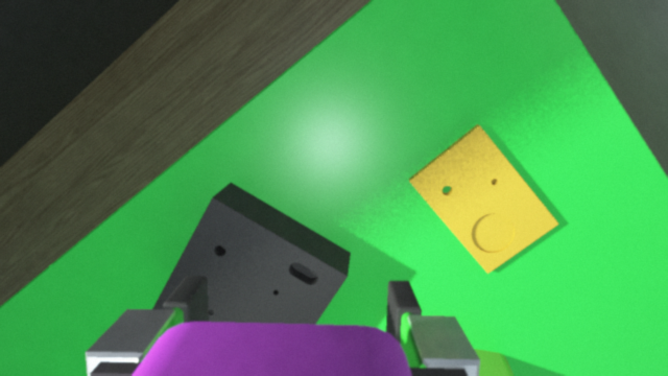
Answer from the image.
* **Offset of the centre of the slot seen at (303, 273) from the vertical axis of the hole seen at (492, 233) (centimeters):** 19.5 cm
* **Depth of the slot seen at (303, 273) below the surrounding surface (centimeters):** 1.6 cm
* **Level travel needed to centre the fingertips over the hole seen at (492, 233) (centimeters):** 17.5 cm
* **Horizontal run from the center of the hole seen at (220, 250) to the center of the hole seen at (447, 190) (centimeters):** 23.2 cm
